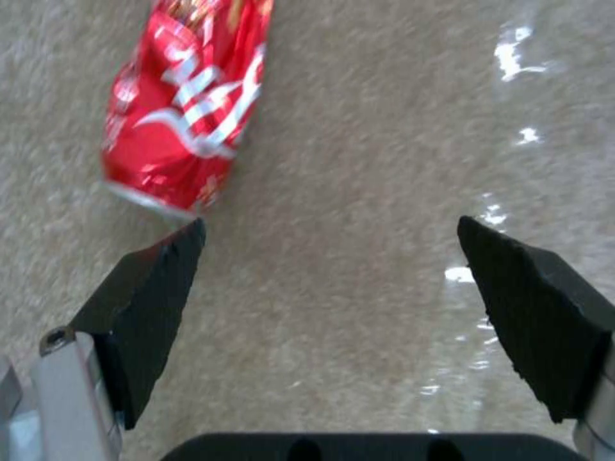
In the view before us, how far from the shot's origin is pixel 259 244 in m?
0.188

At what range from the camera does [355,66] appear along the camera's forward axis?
188 millimetres

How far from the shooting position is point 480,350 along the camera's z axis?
20.3 cm

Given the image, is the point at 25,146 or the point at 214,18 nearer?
the point at 214,18

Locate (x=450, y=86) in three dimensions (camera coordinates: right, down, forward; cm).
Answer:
(8.9, -6.8, 19.4)

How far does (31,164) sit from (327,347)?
7.37 inches

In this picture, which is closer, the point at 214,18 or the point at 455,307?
the point at 214,18

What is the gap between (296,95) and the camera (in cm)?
18.6

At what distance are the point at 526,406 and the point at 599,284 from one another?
7.9 cm

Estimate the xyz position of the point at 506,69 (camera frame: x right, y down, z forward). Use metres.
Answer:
(0.126, -0.077, 0.196)

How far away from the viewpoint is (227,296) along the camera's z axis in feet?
0.615

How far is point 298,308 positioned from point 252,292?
2.8 cm

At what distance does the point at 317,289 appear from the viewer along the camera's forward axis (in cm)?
19.2

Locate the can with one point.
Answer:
[182, 121]

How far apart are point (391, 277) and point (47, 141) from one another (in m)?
0.209

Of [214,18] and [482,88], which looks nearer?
[214,18]

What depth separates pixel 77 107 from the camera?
17.5 centimetres

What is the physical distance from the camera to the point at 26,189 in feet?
0.574
